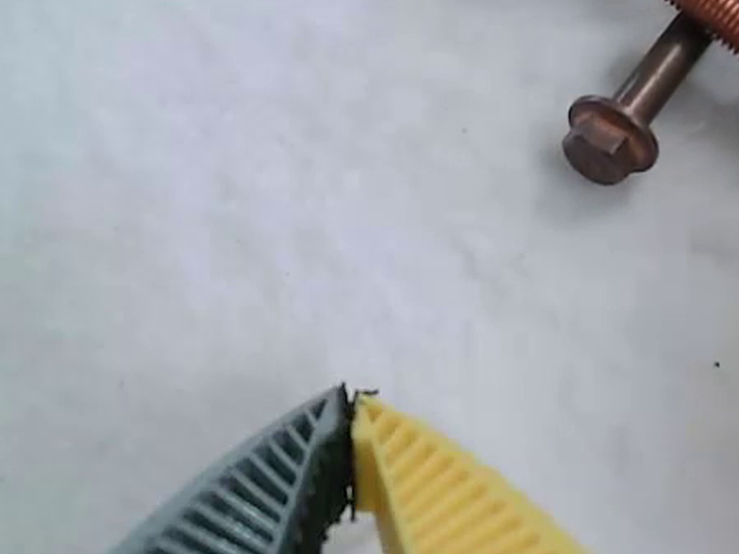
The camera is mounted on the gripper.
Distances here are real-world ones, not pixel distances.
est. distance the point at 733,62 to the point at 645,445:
85 millimeters
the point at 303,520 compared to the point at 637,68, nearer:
The point at 303,520
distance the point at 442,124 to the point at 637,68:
44 millimeters
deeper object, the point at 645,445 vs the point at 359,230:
The point at 359,230
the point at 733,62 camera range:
161 millimeters
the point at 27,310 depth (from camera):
182 millimeters
